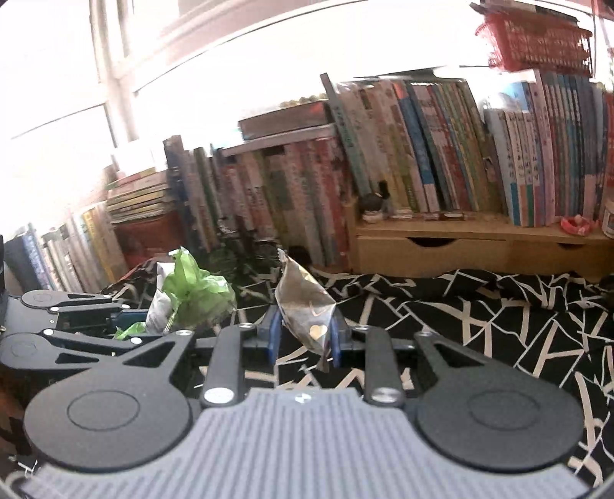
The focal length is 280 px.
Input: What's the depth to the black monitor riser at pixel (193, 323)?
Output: This photo doesn't show any black monitor riser.
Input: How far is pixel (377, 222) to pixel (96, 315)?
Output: ~0.392 m
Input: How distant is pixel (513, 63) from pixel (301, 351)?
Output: ~0.510 m
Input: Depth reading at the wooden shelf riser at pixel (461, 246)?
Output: ~0.376 m
